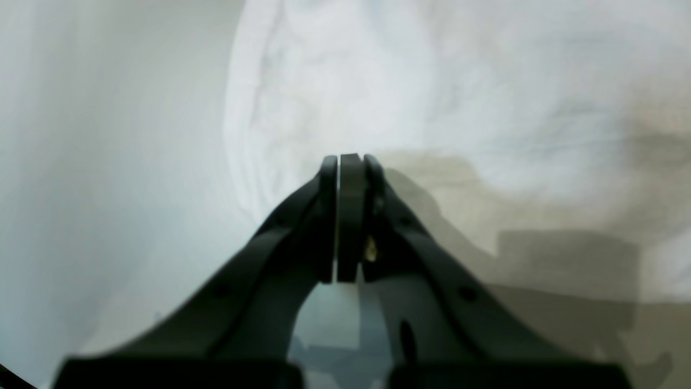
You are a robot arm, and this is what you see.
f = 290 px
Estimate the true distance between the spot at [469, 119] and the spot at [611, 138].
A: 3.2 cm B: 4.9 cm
B
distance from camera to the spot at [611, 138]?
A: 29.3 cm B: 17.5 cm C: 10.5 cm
C
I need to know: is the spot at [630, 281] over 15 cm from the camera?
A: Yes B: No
B
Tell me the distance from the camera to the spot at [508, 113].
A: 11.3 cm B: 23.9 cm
A
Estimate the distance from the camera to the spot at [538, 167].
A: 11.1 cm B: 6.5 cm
A
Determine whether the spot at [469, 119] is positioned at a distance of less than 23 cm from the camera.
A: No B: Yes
B
